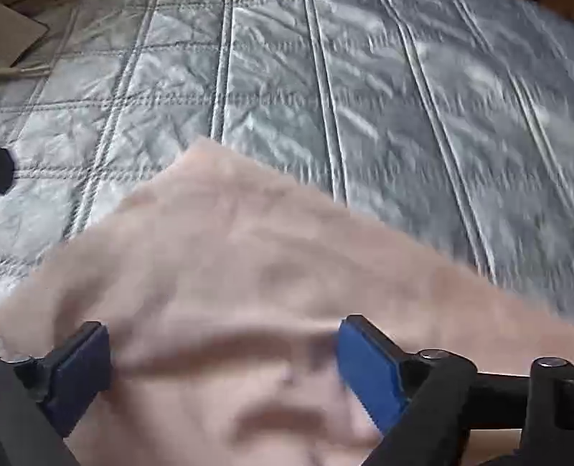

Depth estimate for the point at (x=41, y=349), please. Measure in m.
0.161 metres
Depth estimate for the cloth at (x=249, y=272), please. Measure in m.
0.189 metres
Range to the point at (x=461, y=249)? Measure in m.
0.196 metres
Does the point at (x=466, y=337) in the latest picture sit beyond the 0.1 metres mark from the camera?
Yes
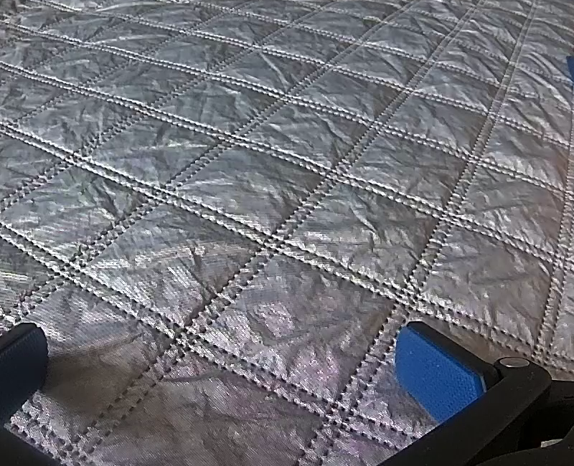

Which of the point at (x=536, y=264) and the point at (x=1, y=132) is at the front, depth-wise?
The point at (x=536, y=264)
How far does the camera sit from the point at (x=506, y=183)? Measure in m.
0.236 metres
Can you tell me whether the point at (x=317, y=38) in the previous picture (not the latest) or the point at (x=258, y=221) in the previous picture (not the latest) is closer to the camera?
The point at (x=258, y=221) in the previous picture (not the latest)
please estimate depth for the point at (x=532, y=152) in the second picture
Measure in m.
0.260 metres
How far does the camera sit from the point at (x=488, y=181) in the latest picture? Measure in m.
0.236 metres
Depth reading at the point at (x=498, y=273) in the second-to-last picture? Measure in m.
0.188 metres
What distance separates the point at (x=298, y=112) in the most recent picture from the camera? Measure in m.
0.270 metres
